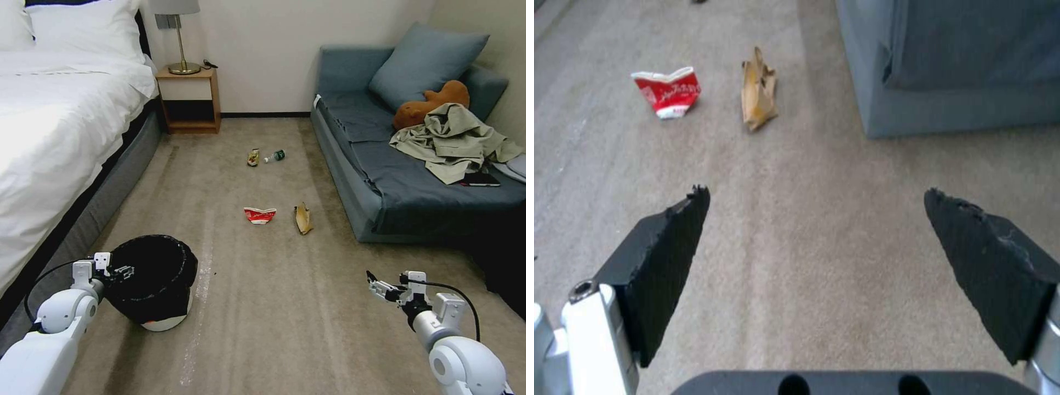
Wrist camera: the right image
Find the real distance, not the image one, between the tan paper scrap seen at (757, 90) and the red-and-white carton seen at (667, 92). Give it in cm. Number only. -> 24.2
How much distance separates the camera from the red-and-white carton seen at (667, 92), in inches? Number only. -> 26.4
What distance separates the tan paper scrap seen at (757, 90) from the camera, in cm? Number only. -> 61.4
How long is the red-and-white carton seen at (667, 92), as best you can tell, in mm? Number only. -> 151
